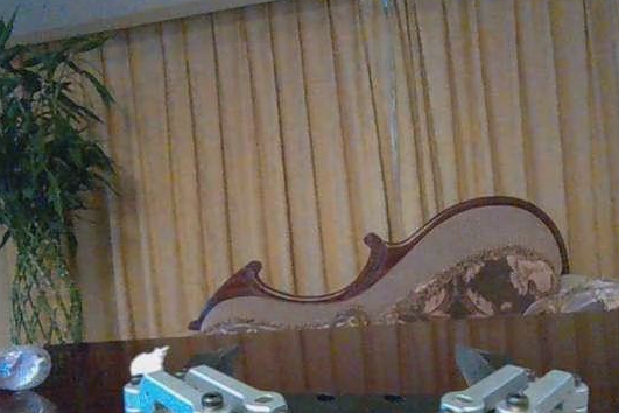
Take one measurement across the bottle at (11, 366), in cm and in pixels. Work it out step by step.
Physical size ≈ 6.6 cm
Edge pixels: (11, 345), (11, 391)
Apparent size = 391 - 345 = 46 px
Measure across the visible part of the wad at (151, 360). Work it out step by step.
Physical size ≈ 5.2 cm
Edge pixels: (129, 367), (165, 357)
Apparent size = √((165 - 129)² + (367 - 357)²) = 37 px
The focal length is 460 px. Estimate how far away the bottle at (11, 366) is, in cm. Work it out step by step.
Depth = focal length · physical size / apparent size = 460 · 6.6 / 46 = 66.0 cm
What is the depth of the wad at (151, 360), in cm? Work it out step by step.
Depth = focal length · physical size / apparent size = 460 · 5.2 / 37 = 64.6 cm
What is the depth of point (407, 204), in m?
2.52
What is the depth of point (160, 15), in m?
2.56
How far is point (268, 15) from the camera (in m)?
2.61
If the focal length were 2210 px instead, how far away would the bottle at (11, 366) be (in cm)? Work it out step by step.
Depth = focal length · physical size / apparent size = 2210 · 6.6 / 46 = 317.1 cm
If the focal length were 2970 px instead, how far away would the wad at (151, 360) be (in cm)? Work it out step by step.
Depth = focal length · physical size / apparent size = 2970 · 5.2 / 37 = 417.4 cm
